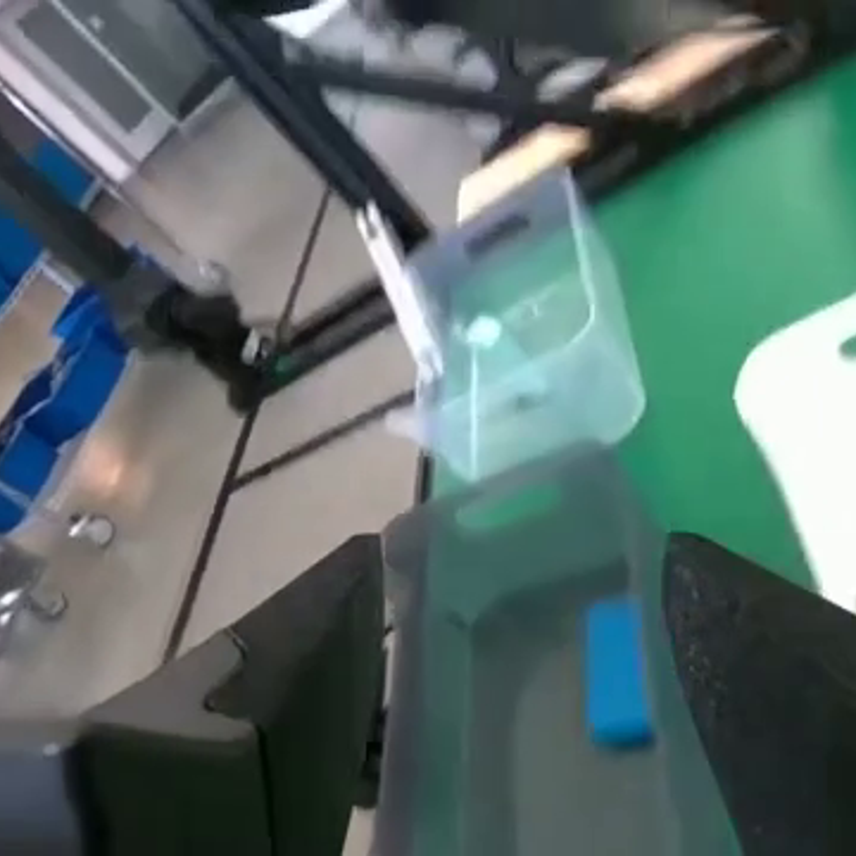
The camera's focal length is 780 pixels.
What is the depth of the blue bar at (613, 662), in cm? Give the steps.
Actual size ≈ 6.8 cm
Edges: (608, 600), (622, 747)
Size in the image = √((622 - 608)² + (747 - 600)²) = 148 px
Distance from the camera = focal length × actual size / size in the image = 780 × 6.8 / 148 = 35.8 cm
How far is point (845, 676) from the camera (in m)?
0.066
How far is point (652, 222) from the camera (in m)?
0.551
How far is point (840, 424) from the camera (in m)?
0.334
